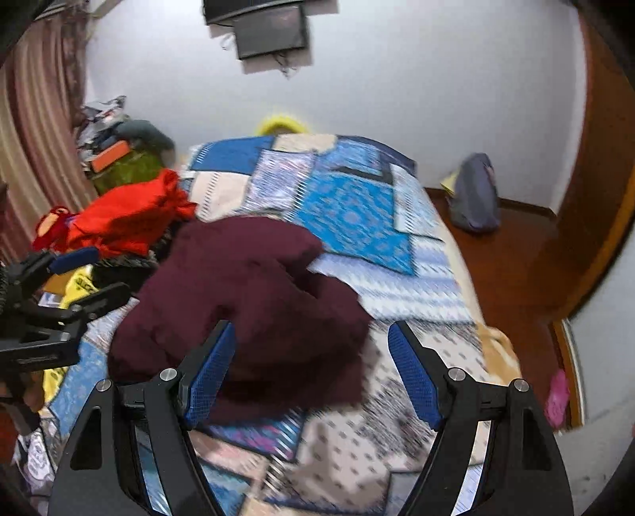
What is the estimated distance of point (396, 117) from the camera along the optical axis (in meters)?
1.17

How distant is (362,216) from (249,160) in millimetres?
407

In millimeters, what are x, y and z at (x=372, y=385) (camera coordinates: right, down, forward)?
(75, 148, 264)

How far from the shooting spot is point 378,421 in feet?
0.76

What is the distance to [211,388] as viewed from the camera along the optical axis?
77mm

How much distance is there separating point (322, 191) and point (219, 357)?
507 mm

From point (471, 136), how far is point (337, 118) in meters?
0.84

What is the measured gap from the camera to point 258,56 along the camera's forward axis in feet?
3.34

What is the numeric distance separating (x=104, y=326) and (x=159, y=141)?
1.59 m

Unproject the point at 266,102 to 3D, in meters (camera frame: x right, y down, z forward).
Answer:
(-0.259, -0.973, 1.241)

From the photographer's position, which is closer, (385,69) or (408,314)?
(408,314)

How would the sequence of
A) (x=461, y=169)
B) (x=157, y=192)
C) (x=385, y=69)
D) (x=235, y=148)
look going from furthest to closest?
(x=461, y=169) > (x=385, y=69) > (x=235, y=148) > (x=157, y=192)

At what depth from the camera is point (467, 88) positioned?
2.976ft

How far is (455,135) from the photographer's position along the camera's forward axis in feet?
3.74

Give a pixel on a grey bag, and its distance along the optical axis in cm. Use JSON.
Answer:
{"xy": [474, 199], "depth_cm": 112.2}

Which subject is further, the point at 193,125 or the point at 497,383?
the point at 193,125

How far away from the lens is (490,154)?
1141 mm

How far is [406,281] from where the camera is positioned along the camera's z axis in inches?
15.81

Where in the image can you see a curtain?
(36,131)
